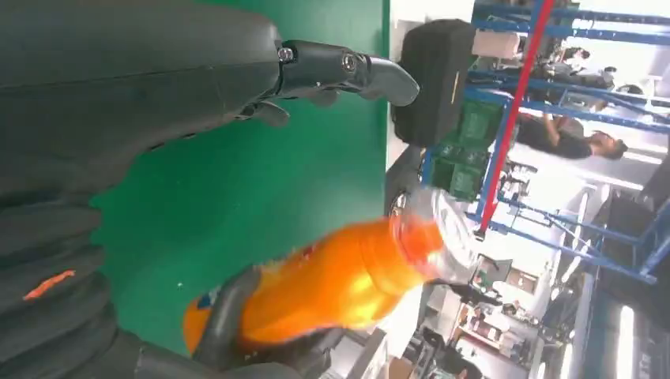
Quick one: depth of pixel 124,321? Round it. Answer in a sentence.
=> It's 37cm away.
